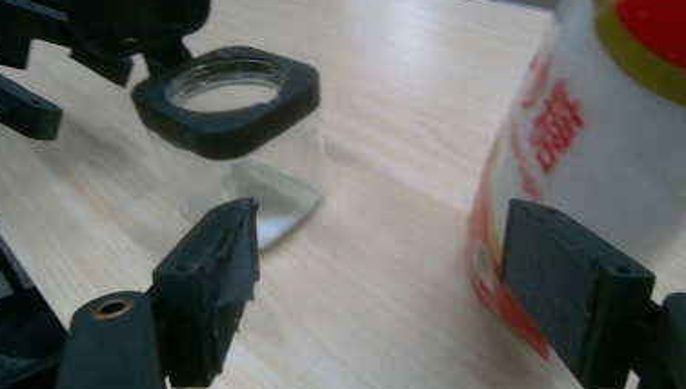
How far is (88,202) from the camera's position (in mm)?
260

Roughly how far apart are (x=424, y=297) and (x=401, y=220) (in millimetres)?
54

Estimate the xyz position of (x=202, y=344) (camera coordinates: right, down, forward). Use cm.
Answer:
(-2.4, 2.6, 6.8)

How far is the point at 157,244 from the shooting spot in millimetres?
230

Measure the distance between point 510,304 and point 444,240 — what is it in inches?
2.75

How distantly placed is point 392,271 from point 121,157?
0.728 ft

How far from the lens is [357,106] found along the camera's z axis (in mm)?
338

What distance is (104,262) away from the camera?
22.1 cm

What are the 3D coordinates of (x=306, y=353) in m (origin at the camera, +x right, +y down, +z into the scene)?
(-0.016, 0.072, 0.178)

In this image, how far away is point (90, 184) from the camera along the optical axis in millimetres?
273

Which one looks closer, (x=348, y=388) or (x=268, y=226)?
(x=348, y=388)

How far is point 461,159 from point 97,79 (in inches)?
14.05

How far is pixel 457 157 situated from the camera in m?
0.283

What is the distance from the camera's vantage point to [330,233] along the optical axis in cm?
23.0

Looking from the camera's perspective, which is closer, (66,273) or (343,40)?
(66,273)

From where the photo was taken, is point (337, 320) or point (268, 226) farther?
point (268, 226)

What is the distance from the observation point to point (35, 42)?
46.2cm
